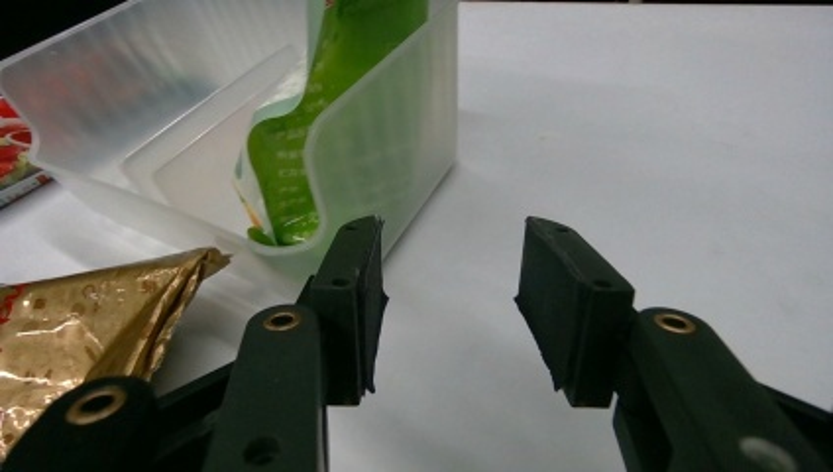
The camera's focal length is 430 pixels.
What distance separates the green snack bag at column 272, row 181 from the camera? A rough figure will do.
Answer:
0.14 m
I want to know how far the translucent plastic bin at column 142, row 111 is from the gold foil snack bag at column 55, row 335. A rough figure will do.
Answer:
0.19 m
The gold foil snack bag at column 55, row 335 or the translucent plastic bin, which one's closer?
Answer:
the gold foil snack bag
